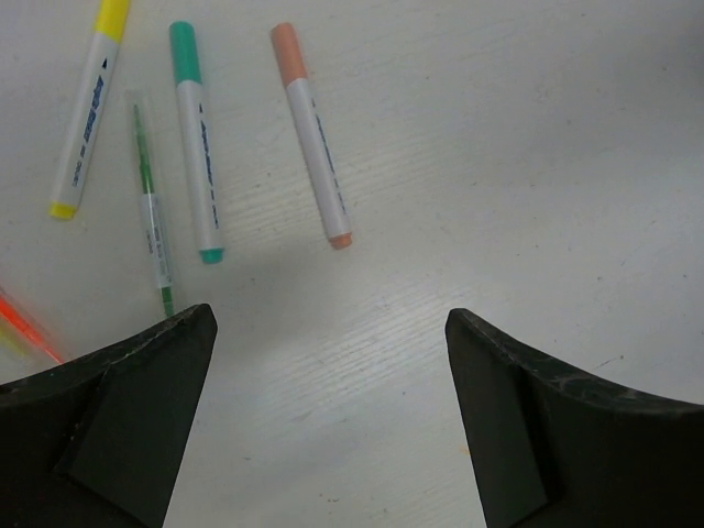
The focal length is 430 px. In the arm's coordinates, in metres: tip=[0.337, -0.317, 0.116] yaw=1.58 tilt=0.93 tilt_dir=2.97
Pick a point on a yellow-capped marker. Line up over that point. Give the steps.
Yellow-capped marker: pixel (111, 19)
Spot straight below the gripper: (296, 301)
Error right in the picture: about -0.095 m
Error up in the picture: about 0.142 m
Picture right, in the arm's axes = (cos(yaw), sin(yaw)) = (cos(1.58), sin(1.58)) = (-0.009, 1.000)
Picture up, in the arm's axes = (-sin(yaw), cos(yaw)) = (-1.000, -0.009)
Move = error right * picture right + error up * picture up = -0.095 * (-0.009, 1.000) + 0.142 * (-1.000, -0.009) = (-0.141, -0.096) m
New position = tip + move = (0.337, -0.317) + (-0.141, -0.096) = (0.196, -0.413) m
Distance to move = sqrt((-0.141)^2 + (-0.096)^2) = 0.171 m
Lined up before the move (within 0.02 m)? 0.171 >= 0.02, so no
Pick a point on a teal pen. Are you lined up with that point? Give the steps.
Teal pen: pixel (150, 206)
Spot straight below the gripper: (296, 301)
Error right in the picture: about -0.077 m
Error up in the picture: about 0.050 m
Picture right, in the arm's axes = (cos(yaw), sin(yaw)) = (cos(1.58), sin(1.58)) = (-0.009, 1.000)
Picture up, in the arm's axes = (-sin(yaw), cos(yaw)) = (-1.000, -0.009)
Move = error right * picture right + error up * picture up = -0.077 * (-0.009, 1.000) + 0.050 * (-1.000, -0.009) = (-0.049, -0.077) m
New position = tip + move = (0.337, -0.317) + (-0.049, -0.077) = (0.288, -0.394) m
Distance to move = sqrt((-0.049)^2 + (-0.077)^2) = 0.091 m
Lined up (within 0.02 m)? 0.091 >= 0.02, so no
